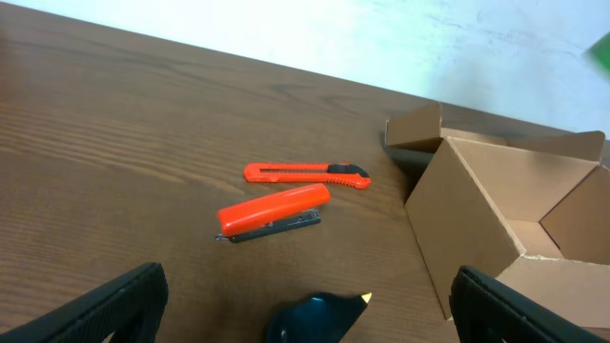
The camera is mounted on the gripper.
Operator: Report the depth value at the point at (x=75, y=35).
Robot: 50.0 cm.
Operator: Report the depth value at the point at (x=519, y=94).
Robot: 61.0 cm.
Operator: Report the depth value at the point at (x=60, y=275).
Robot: 22.1 cm.
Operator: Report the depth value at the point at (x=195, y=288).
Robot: 23.6 cm.
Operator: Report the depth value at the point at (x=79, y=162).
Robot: 30.3 cm.
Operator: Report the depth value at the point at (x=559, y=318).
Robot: 6.4 cm.
